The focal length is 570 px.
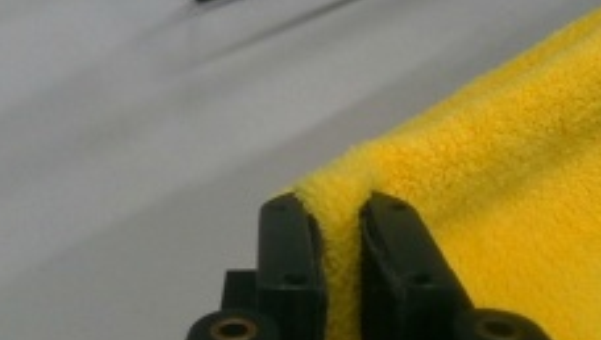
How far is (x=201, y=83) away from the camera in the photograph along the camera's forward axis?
18.6cm

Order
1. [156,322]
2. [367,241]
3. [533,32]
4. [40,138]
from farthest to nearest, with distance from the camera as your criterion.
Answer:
[533,32], [40,138], [156,322], [367,241]

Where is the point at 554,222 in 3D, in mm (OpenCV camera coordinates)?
(57, 12, 130)

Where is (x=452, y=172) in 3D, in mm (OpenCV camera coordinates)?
(29, 1, 113)

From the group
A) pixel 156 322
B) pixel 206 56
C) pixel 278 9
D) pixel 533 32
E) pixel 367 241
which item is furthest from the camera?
pixel 533 32

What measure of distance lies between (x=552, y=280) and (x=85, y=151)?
127 mm

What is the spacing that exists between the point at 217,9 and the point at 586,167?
134 millimetres

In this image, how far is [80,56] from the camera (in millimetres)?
183

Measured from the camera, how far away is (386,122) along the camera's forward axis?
0.632ft

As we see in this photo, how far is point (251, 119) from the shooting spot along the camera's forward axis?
182 mm

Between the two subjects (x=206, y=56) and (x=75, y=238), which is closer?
(x=75, y=238)

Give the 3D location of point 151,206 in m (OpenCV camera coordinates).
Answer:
(-0.041, 0.010, 0.157)

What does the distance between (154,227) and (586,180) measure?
10.8 cm

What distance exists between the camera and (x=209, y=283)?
0.147 meters

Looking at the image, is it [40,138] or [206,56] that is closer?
[40,138]

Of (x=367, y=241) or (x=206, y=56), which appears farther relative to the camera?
(x=206, y=56)

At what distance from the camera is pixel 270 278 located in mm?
76

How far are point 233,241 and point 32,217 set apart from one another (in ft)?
0.175

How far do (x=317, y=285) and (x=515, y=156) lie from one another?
2.54 inches

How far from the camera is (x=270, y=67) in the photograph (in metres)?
0.197

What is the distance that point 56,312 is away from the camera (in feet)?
0.443

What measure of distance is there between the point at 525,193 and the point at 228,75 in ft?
0.339

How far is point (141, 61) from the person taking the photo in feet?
0.612
